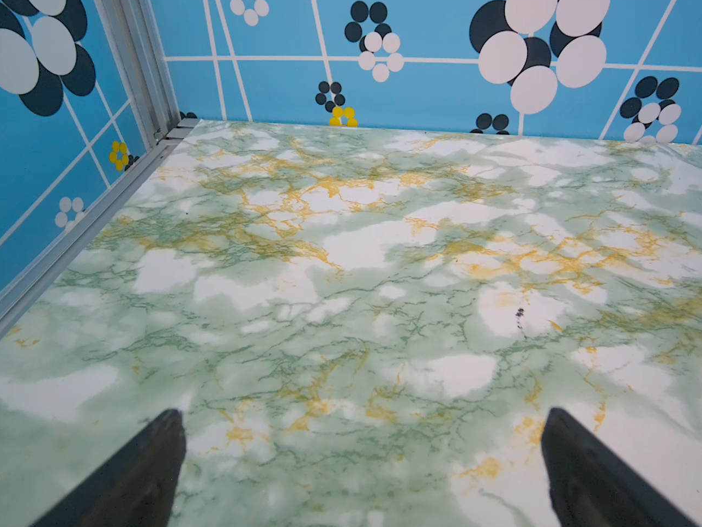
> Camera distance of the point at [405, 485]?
18.3 centimeters
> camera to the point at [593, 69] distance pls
41.1 centimeters
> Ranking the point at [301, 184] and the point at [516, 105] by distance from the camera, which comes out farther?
the point at [516, 105]
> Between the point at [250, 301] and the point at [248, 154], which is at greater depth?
the point at [248, 154]
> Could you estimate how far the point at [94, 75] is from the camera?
35.6 centimeters
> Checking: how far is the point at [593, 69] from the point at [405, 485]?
46.7 centimeters
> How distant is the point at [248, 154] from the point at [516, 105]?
33.2 centimeters
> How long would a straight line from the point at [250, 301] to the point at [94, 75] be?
29.6 centimeters
